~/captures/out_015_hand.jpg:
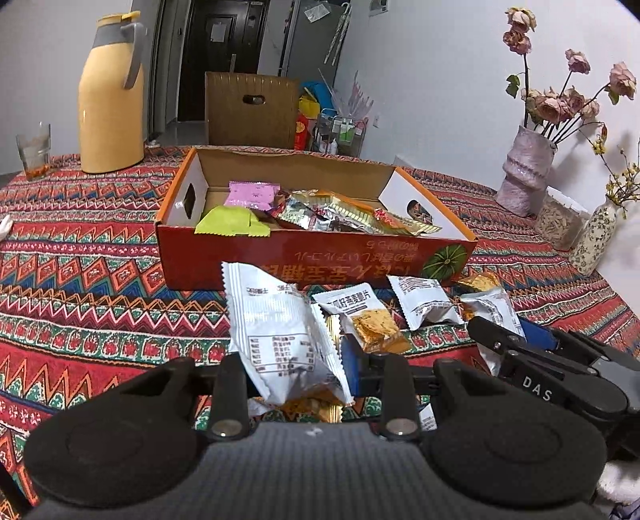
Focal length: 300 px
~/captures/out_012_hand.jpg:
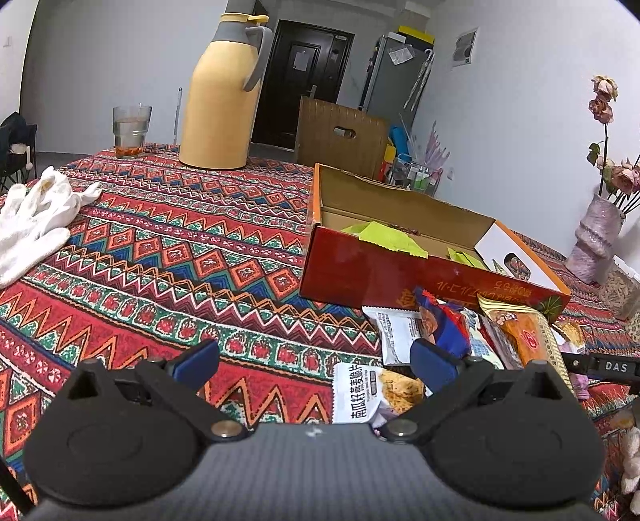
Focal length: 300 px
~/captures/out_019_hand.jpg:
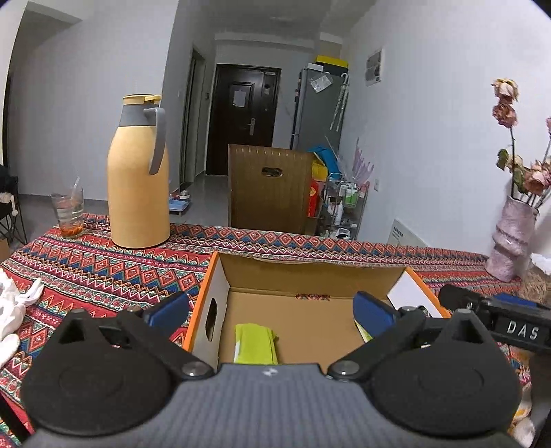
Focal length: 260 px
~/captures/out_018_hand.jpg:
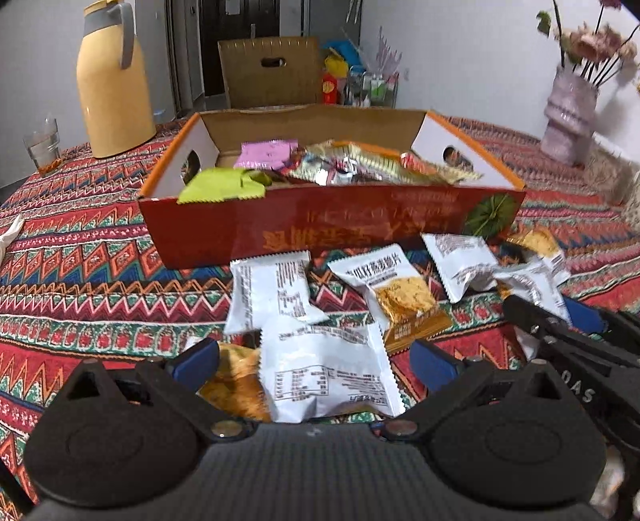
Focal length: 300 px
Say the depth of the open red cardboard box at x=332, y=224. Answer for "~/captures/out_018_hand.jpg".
218 millimetres

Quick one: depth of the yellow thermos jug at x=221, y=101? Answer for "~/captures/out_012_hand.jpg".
449 millimetres

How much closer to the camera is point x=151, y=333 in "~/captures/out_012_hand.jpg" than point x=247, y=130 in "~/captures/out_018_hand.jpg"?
181 millimetres

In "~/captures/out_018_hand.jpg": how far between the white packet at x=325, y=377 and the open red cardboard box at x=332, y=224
117 millimetres

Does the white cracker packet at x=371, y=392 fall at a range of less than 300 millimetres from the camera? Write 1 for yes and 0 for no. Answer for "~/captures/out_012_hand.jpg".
1

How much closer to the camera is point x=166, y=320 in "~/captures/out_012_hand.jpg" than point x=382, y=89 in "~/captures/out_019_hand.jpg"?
1537 millimetres

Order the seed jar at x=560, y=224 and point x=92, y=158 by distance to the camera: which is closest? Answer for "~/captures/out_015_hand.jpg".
point x=92, y=158

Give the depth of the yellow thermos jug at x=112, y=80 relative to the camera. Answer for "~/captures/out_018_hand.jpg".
341 millimetres

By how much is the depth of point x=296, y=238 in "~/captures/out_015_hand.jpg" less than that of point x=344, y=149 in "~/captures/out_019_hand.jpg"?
2448 millimetres

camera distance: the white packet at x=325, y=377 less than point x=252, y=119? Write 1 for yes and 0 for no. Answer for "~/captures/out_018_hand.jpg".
1

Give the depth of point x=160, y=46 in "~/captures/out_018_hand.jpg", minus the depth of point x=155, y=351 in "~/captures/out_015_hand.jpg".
1930 millimetres

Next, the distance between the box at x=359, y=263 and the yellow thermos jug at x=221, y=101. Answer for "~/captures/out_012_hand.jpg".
411 millimetres

